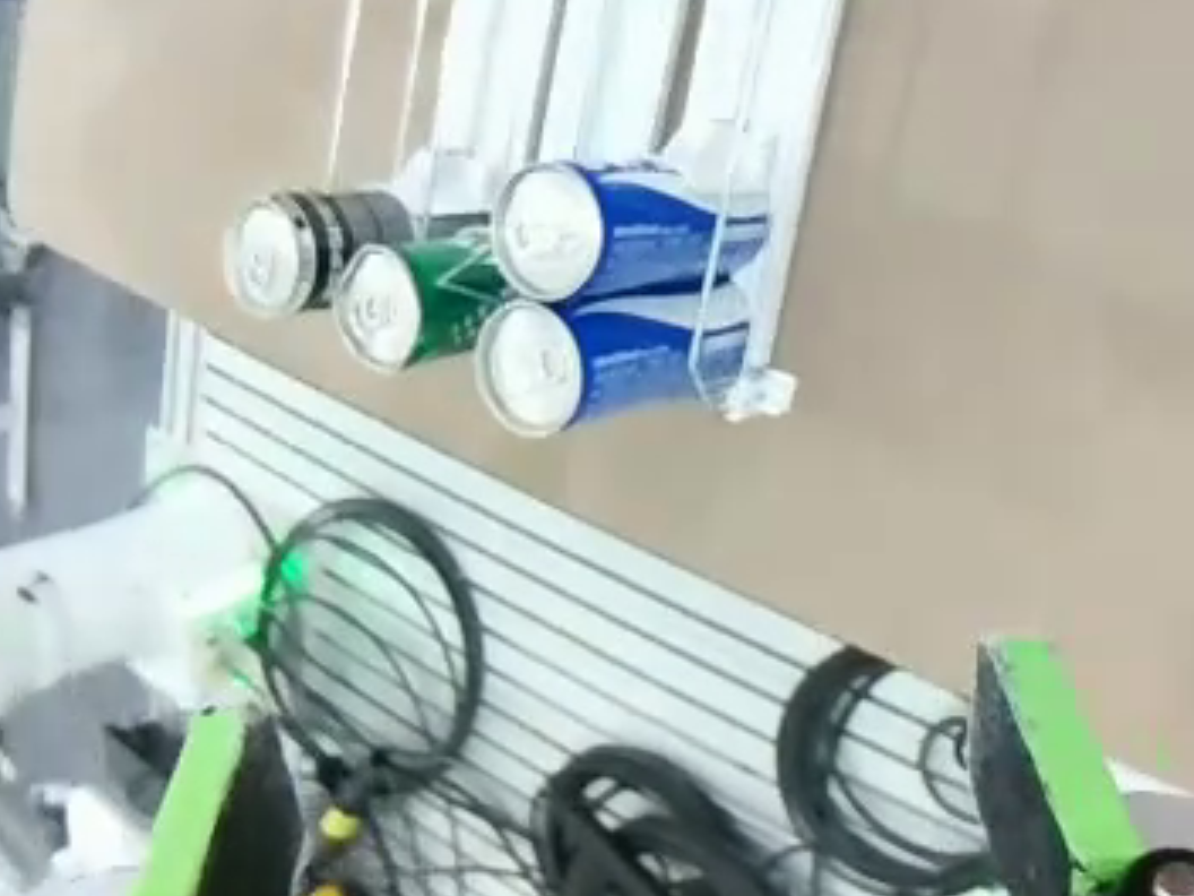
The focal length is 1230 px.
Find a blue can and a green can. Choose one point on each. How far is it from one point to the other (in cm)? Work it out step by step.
Blue can: pixel (581, 232), depth ≈ 44.2 cm
Green can: pixel (418, 303), depth ≈ 48.7 cm
Difference in the image plane ≈ 7.5 cm
Depth difference = 48.7 - 44.2 = 4.5 cm
Straight-line distance = √(difference in the image plane² + depth difference²) = √(7.5² + 4.5²) = 8.7 cm
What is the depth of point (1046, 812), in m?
0.111
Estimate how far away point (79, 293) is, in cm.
237.2
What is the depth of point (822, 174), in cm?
54.5
